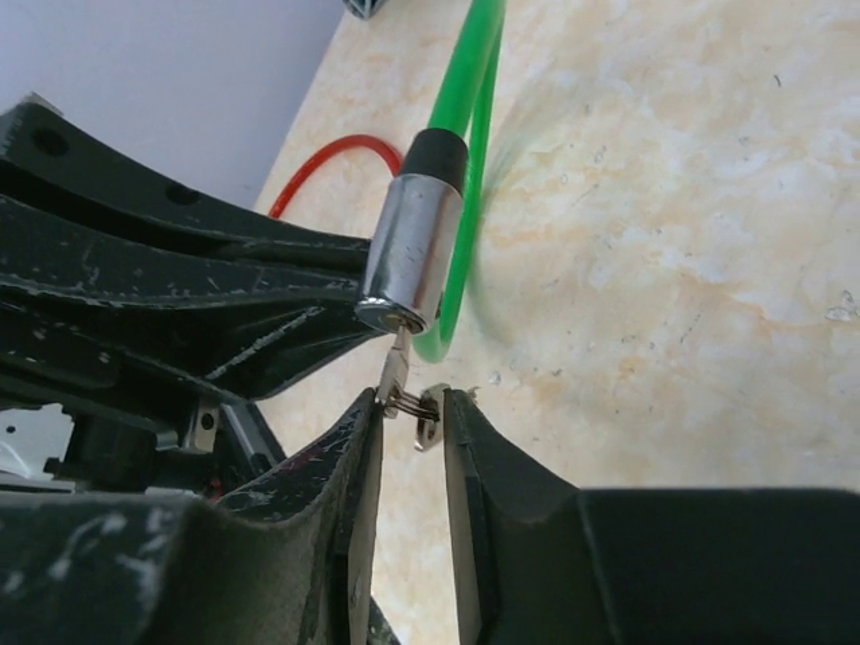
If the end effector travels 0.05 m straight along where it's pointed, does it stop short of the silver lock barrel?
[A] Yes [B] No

B

